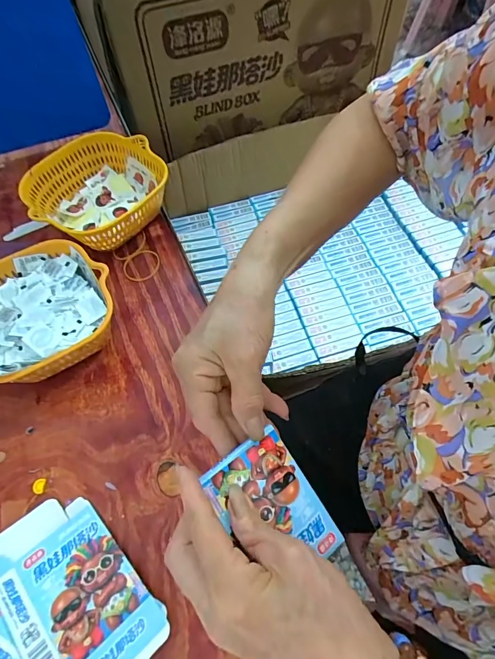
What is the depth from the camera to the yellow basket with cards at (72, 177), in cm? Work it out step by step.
Edges: (17, 191), (164, 191)
True size across the view ~ 18.1 cm
Size in the image = 164 - 17 = 147 px
Focal length ~ 380 px
Depth = focal length * true size / size in the image = 380 * 18.1 / 147 = 46.8 cm
